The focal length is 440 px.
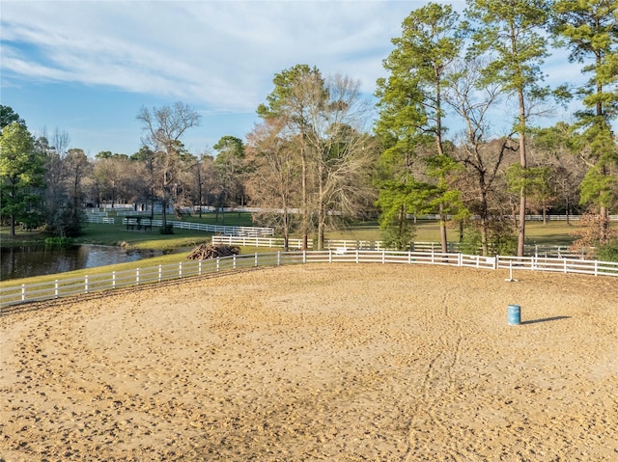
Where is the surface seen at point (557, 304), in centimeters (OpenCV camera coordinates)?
(1015, 300, 1816)

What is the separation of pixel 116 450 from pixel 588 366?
11.0m

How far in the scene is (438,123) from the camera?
30.4m

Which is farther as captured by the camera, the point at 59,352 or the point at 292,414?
the point at 59,352

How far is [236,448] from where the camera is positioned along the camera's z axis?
7.45m

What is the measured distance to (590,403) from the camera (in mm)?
9164

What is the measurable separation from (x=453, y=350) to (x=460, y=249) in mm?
21456

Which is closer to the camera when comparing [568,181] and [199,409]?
[199,409]

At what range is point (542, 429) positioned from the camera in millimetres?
8133

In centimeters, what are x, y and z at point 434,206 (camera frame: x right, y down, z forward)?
(840, -162, 2989)

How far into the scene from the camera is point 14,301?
17.8 metres

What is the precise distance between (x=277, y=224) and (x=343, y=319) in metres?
24.7

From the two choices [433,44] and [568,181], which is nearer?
[433,44]

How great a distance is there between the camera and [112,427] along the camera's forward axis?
814cm

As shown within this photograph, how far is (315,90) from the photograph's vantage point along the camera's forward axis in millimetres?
32406

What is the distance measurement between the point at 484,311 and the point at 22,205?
48.5m

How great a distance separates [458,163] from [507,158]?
37234 millimetres

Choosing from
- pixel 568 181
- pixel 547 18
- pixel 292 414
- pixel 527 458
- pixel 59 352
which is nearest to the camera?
pixel 527 458

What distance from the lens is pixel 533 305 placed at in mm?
18062

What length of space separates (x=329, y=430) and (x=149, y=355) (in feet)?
20.3

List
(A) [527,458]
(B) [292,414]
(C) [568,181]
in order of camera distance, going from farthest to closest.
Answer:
1. (C) [568,181]
2. (B) [292,414]
3. (A) [527,458]

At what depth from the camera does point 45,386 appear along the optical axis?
1000 cm

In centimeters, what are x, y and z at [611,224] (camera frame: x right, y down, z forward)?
(4237, -95, 6225)
